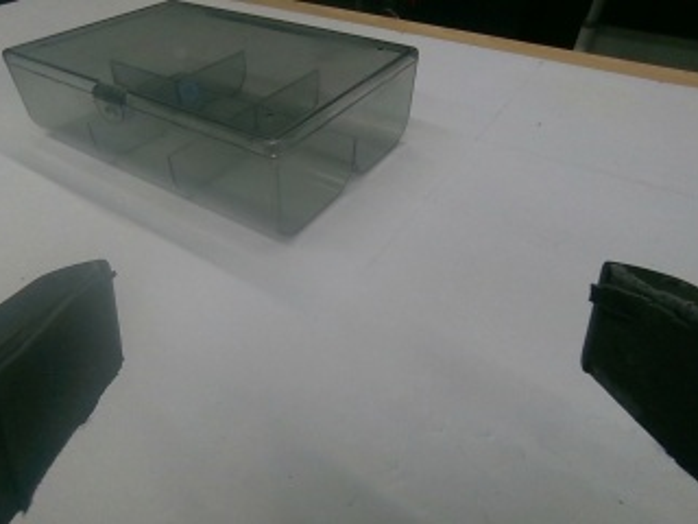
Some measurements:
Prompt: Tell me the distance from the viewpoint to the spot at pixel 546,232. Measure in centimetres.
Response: Depth: 21.9 centimetres.

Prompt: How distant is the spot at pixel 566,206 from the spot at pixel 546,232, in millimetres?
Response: About 26 millimetres.

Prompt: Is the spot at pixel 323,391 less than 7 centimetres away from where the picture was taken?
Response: No

